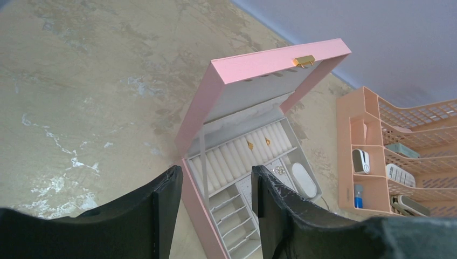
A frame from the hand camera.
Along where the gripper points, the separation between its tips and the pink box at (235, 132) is 180 mm.
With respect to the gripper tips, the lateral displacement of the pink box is 14 mm to the right.
